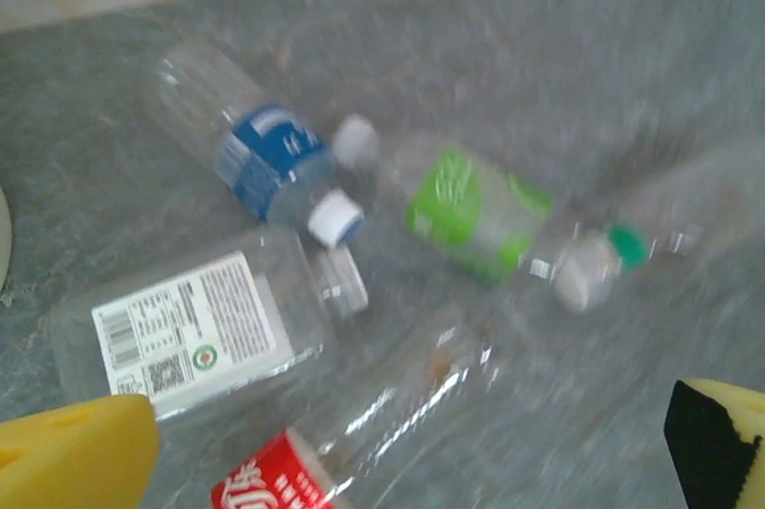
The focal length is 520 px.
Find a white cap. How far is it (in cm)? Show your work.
Position in the image: (336, 216)
Opposite edges: (315, 237), (352, 201)
Size in the image = √((352 - 315)² + (237 - 201)²) = 52 px
Actual size ≈ 3.1 cm
Depth = focal length · actual size / size in the image = 520 · 3.1 / 52 = 31.0 cm
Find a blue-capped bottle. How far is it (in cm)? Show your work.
Position in the image: (271, 160)
Opposite edges: (162, 59), (350, 234)
Size in the image = √((350 - 162)² + (234 - 59)²) = 257 px
Actual size ≈ 16.1 cm
Depth = focal length · actual size / size in the image = 520 · 16.1 / 257 = 32.6 cm
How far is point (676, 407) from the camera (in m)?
0.090
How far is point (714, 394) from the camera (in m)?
0.081
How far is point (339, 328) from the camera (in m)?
0.330
